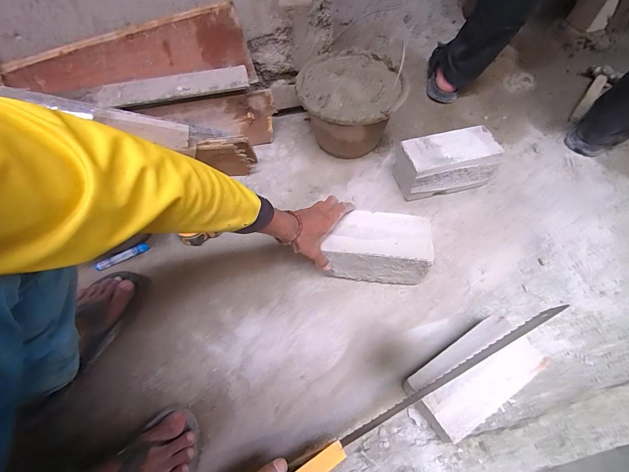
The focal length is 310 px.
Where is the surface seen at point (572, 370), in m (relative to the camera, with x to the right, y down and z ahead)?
(0.433, 0.226, 0.530)

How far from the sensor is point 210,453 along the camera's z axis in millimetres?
469

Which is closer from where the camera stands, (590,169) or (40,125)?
(40,125)

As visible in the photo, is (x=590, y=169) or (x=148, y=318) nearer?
(x=148, y=318)

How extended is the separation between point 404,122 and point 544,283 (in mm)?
502

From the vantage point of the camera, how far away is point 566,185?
736mm

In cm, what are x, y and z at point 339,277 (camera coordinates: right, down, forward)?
(4.9, 8.2, 61.6)

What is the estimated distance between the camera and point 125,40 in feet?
2.151

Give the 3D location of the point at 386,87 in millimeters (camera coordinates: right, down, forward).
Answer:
(157, -323, 683)

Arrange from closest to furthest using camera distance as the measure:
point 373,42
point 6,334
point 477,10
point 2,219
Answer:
point 2,219 → point 6,334 → point 477,10 → point 373,42

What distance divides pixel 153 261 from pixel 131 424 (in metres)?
0.295

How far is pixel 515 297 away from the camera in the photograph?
598 mm

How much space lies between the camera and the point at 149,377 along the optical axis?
529 millimetres

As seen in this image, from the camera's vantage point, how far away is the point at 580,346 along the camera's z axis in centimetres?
55.3

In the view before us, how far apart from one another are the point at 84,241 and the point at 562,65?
1304 millimetres

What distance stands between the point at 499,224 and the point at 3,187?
2.523 ft

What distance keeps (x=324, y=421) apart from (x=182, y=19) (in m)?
0.821

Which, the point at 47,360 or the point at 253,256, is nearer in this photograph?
the point at 47,360

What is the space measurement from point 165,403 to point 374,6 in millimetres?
1398

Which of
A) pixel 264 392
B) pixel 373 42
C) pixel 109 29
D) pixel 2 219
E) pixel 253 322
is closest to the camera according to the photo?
pixel 2 219

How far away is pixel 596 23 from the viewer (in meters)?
0.994

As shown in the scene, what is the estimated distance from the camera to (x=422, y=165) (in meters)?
0.641

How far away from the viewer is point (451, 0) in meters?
1.198
